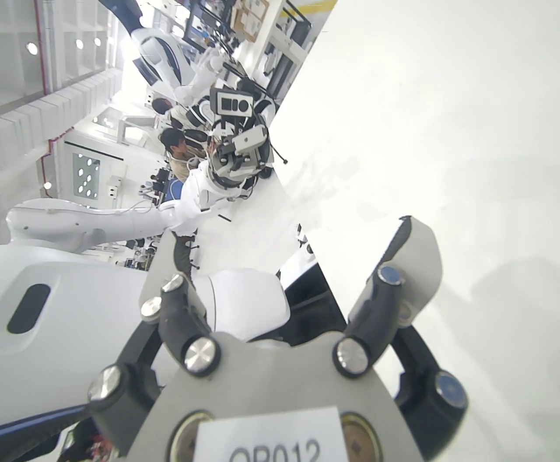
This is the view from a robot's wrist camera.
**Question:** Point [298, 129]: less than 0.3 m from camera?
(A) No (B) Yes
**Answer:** A

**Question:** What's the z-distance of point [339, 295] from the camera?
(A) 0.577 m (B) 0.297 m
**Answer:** B

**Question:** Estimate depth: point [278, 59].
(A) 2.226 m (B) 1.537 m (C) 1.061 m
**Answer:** A

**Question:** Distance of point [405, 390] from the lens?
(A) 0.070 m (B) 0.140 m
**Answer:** A

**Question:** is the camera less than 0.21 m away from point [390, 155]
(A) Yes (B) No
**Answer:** B

